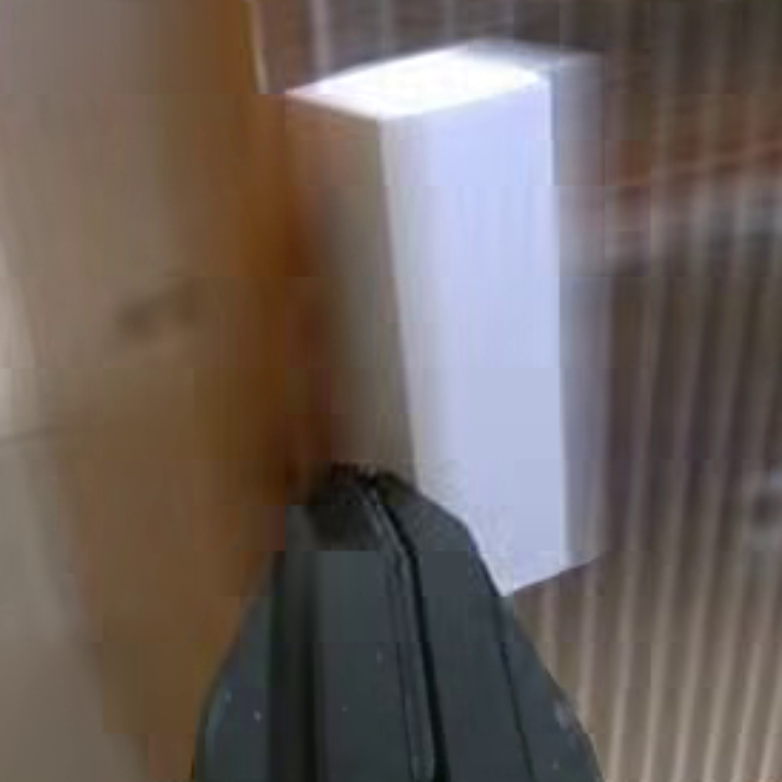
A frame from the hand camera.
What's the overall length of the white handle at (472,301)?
53 mm
